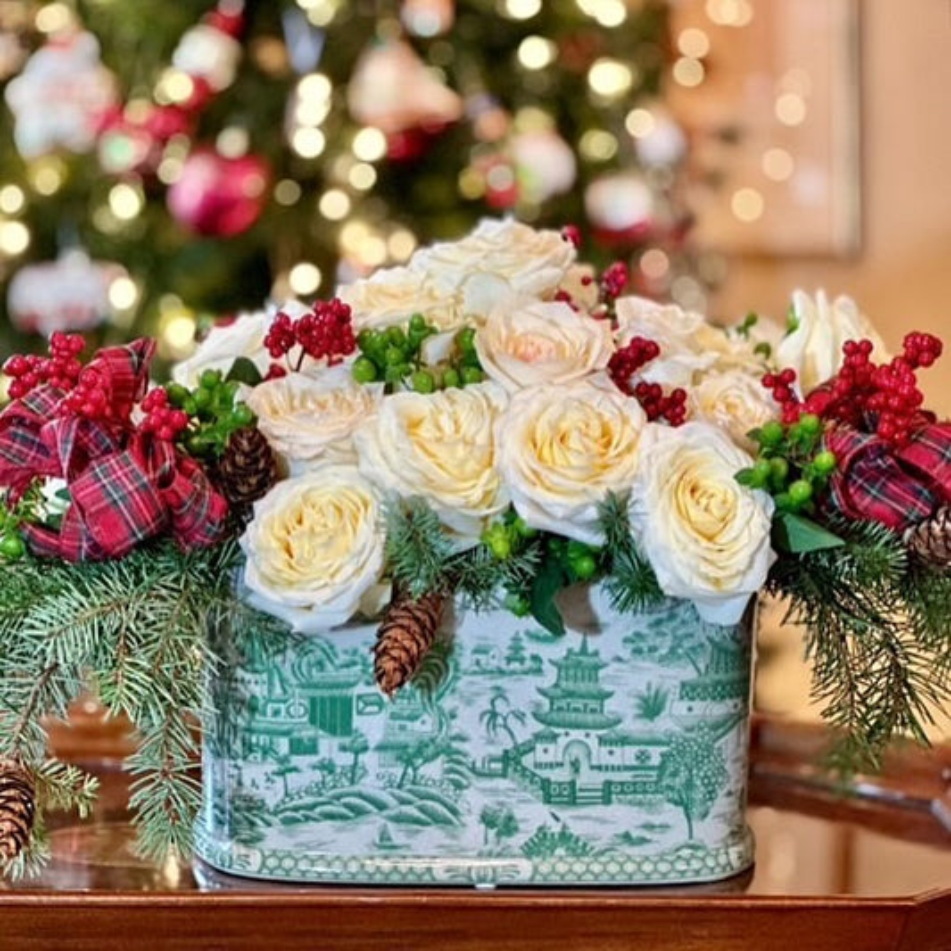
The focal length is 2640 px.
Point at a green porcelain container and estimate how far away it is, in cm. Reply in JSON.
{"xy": [491, 755], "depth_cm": 146.1}
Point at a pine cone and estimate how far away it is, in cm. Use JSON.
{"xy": [405, 639], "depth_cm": 138.6}
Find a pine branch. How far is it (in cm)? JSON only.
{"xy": [868, 643], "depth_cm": 146.3}
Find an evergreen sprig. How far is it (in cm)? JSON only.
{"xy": [625, 561], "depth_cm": 141.7}
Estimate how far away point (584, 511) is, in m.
1.395
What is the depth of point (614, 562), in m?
1.422
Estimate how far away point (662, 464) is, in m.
1.405
